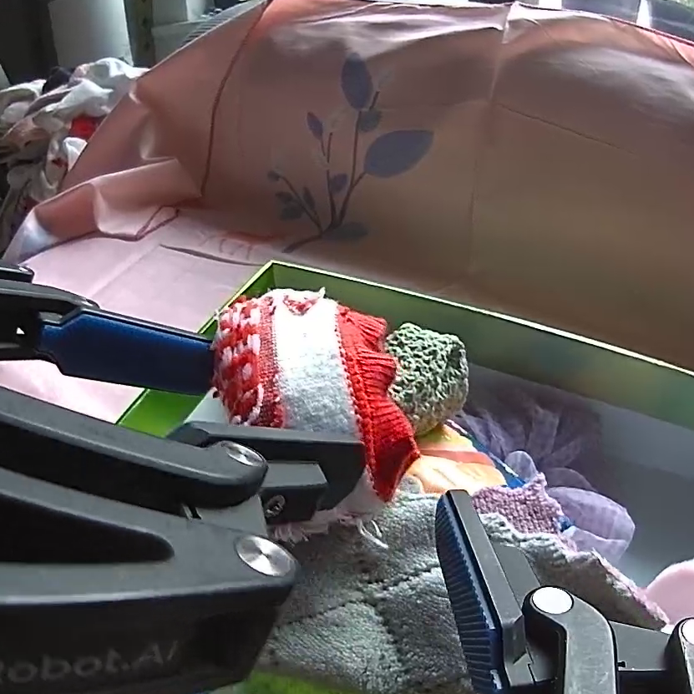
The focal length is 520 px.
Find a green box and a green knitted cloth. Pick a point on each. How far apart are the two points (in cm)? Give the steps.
Green box: at (685, 438), depth ≈ 22.6 cm
Green knitted cloth: at (429, 388), depth ≈ 16.6 cm
Difference in the image plane ≈ 15.2 cm
Depth difference = 22.6 − 16.6 = 6.0 cm
Distance = √(difference in the image plane² + depth difference²) = √(15.2² + 6.0²) = 16.3 cm
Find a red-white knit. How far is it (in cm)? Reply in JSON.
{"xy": [304, 362], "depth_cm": 13.3}
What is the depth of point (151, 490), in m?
0.066
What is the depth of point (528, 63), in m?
0.326
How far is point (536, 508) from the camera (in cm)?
14.4
